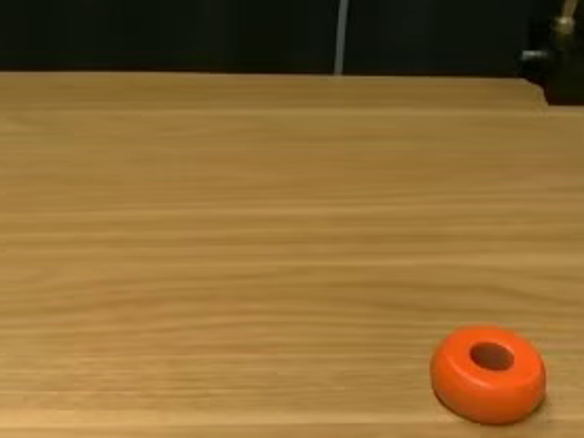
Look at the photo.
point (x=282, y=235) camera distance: 42.5 centimetres
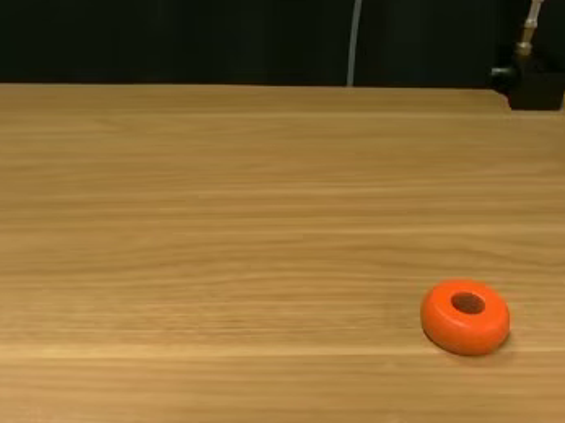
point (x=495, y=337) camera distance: 31.0 centimetres
